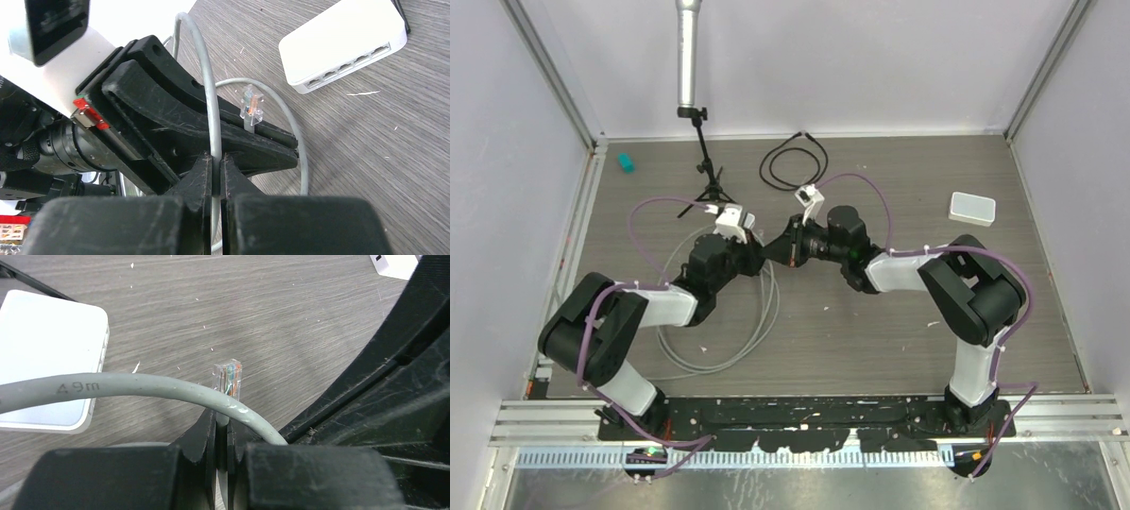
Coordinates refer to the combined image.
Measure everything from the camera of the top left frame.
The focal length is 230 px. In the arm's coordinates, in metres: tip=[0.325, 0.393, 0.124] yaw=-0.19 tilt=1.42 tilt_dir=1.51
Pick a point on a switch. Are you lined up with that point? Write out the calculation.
Switch: pixel (339, 45)
Where the gripper would land, going straight down: (290, 189)
Gap right in the picture ≈ 0.081 m
Gap up in the picture ≈ 0.113 m
Picture right, in the arm's axes = (cos(yaw), sin(yaw)) = (cos(-0.19), sin(-0.19)) = (0.982, -0.189)
Picture up, in the arm's axes = (-sin(yaw), cos(yaw)) = (0.189, 0.982)
Move = gap right × picture right + gap up × picture up = 0.081 × (0.982, -0.189) + 0.113 × (0.189, 0.982) = (0.101, 0.096) m
Goal = tip + move = (0.325, 0.393) + (0.101, 0.096) = (0.426, 0.489) m
Length of the move = √(0.101² + 0.096²) = 0.139 m
Lined up (within 0.02 m)? 0.139 ≥ 0.02, so no
